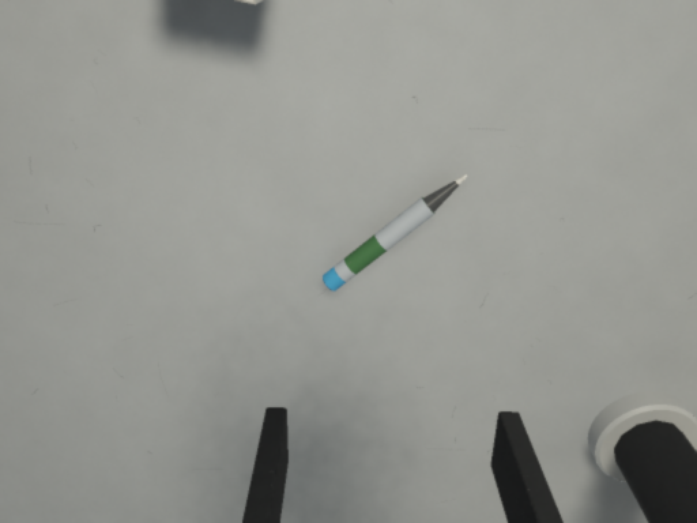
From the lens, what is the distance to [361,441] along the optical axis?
1.736 feet

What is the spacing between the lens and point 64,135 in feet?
1.317

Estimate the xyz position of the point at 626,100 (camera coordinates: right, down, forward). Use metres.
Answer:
(0.186, -0.108, 0.396)

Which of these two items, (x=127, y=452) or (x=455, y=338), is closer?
(x=455, y=338)

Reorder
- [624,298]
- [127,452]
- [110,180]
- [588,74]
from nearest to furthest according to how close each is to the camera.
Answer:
1. [588,74]
2. [110,180]
3. [624,298]
4. [127,452]

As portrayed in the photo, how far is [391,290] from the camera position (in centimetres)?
45.9

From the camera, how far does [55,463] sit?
53.6 cm

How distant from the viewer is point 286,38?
376mm

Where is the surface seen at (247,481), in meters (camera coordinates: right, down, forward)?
(-0.094, 0.204, 0.549)

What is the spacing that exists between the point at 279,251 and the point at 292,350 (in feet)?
0.296

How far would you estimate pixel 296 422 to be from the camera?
0.518 m

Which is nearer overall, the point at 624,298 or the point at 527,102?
the point at 527,102

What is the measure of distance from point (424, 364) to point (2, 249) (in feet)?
1.105

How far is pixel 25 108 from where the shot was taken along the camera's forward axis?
0.393 meters

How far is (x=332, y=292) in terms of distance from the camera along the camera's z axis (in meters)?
0.459

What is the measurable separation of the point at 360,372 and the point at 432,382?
0.203 ft

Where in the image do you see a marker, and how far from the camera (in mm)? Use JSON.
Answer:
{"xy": [388, 236], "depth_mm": 422}

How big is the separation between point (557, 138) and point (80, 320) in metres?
0.383
